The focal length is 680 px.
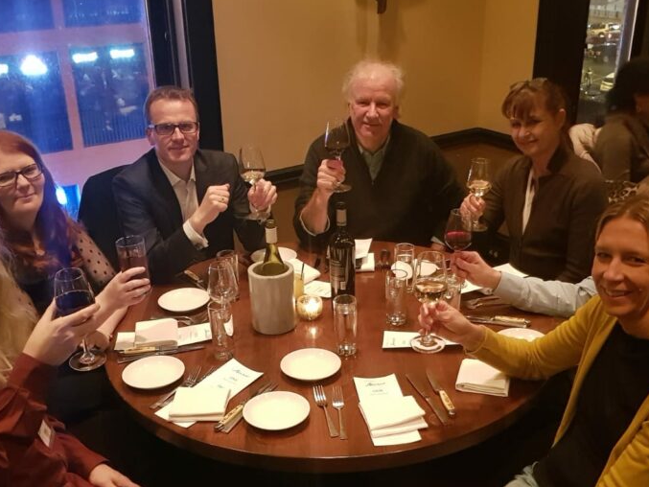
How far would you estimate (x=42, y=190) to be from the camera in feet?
7.44

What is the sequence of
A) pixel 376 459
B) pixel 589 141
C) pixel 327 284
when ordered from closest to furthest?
pixel 376 459 → pixel 327 284 → pixel 589 141

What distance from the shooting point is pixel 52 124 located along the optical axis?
3.35m

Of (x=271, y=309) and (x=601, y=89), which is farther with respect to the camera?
(x=601, y=89)

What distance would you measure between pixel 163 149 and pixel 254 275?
3.13 feet

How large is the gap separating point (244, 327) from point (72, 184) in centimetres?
186

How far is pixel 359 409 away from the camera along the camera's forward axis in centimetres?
161

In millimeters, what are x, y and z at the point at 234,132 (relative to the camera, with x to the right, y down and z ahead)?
(-469, -574, 3582)

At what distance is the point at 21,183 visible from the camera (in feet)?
7.22

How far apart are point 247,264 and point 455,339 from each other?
93 cm

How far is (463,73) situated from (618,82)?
4.11ft

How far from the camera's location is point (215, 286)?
6.27ft

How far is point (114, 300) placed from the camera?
186 centimetres

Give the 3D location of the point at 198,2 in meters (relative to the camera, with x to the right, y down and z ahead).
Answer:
(-0.59, -1.14, 3.30)

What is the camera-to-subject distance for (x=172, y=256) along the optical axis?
2369 mm

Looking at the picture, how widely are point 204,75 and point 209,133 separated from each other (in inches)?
11.1

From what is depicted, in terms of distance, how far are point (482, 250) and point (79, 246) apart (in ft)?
5.22

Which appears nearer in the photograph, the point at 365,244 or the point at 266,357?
the point at 266,357

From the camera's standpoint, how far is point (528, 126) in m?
2.38

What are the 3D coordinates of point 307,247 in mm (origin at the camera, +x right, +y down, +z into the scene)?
(-66, 19, 2620)

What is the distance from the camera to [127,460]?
2.15 metres

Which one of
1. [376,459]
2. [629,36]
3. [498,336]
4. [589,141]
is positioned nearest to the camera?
[376,459]

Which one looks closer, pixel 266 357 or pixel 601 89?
pixel 266 357
